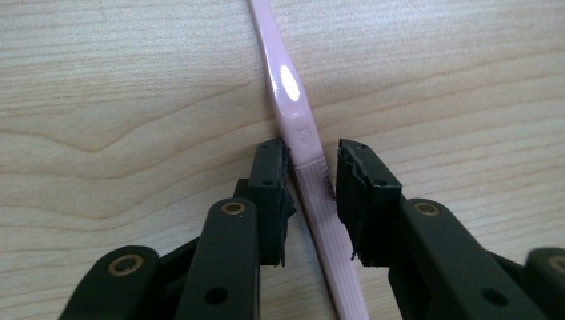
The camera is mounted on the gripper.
Between pixel (x=356, y=176) and pixel (x=492, y=94), the object deeper in the scene is pixel (x=492, y=94).
The distance between the lens and the toothbrush handle at (x=293, y=127) is 3.5 inches.
In camera coordinates, pixel (x=333, y=258) has a depth of 3.8 inches.
Relative to the camera, pixel (x=473, y=22) sits at a depth of 4.1 inches.
Pixel (x=80, y=175) appears at a camera distance of 3.8 inches.
